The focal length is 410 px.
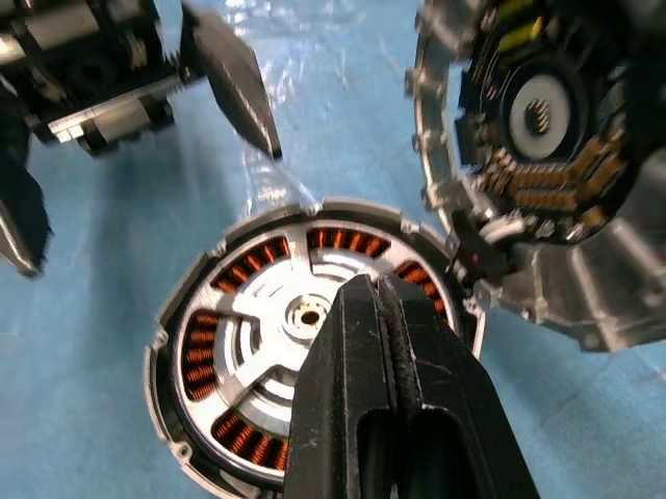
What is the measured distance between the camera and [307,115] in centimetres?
22.7

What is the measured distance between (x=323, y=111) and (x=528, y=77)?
0.153m

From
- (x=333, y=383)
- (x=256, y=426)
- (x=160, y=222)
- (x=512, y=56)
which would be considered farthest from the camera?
(x=160, y=222)

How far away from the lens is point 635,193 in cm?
6.7

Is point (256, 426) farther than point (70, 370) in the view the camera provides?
No

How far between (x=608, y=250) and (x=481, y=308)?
0.039m

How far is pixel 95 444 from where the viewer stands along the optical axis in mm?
128

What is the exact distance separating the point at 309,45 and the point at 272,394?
23.7 cm

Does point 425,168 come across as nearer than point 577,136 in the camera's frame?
No

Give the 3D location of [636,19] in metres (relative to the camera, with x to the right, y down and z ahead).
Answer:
(0.046, -0.035, 0.061)

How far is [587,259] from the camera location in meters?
0.078

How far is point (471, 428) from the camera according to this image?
0.057 m

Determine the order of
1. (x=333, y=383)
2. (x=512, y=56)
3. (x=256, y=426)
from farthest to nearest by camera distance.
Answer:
(x=256, y=426) → (x=512, y=56) → (x=333, y=383)

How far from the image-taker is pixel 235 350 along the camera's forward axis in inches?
4.73

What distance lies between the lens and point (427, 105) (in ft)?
0.383

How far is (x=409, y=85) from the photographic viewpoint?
0.120m

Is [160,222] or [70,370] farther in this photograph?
[160,222]

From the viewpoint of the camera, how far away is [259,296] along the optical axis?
128mm

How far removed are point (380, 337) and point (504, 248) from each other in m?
0.047

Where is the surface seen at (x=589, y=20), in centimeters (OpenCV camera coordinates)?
(4.4, -4.0, 6.9)

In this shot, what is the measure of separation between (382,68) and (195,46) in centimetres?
13.7

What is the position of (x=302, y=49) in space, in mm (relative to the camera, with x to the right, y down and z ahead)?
(-18, -136, 269)
